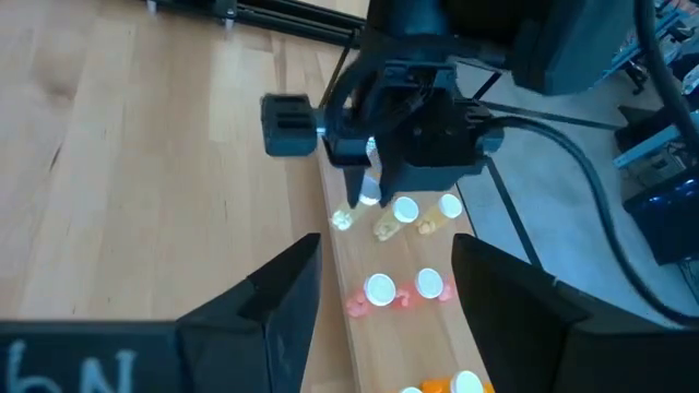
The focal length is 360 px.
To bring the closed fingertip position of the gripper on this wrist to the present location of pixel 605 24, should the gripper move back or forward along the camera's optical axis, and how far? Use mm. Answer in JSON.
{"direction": "forward", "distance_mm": 28}

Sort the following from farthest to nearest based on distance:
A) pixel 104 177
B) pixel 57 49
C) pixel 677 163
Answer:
pixel 677 163, pixel 57 49, pixel 104 177

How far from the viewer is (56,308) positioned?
11.37 inches

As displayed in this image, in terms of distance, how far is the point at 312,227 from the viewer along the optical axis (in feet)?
1.408

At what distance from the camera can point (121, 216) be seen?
0.348m

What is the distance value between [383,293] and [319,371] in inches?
4.49

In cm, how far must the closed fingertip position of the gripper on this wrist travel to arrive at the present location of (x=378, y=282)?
20.5

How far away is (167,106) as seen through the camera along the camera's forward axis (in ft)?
1.438

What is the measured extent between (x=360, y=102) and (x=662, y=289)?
7.921ft

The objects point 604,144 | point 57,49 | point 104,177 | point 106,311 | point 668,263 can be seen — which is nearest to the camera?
point 106,311

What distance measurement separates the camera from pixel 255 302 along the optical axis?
0.215 feet

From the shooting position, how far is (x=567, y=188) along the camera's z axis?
2120 mm

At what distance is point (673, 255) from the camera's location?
191.7cm

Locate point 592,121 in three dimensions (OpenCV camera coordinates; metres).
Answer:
(1.907, -0.574, 2.730)

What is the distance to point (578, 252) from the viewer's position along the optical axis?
71.70 inches

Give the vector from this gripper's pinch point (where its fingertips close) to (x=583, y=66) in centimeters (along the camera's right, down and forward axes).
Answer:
(8.9, -7.3, 3.8)

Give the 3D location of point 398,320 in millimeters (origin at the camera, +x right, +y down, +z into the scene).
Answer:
(50, 126, 355)

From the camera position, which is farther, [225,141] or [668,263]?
[668,263]

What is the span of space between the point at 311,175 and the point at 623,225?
2.337 metres

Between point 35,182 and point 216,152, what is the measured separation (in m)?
0.174

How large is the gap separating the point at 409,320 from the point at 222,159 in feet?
0.929

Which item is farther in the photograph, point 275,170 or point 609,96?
point 609,96

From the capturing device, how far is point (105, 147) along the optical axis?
378mm

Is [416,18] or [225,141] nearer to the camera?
[416,18]

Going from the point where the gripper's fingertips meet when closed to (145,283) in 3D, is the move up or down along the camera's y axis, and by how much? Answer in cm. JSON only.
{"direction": "down", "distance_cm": 6.3}

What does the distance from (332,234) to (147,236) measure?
185mm

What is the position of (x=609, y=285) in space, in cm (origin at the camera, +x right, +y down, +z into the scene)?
(133.6, 46.0, 178.3)
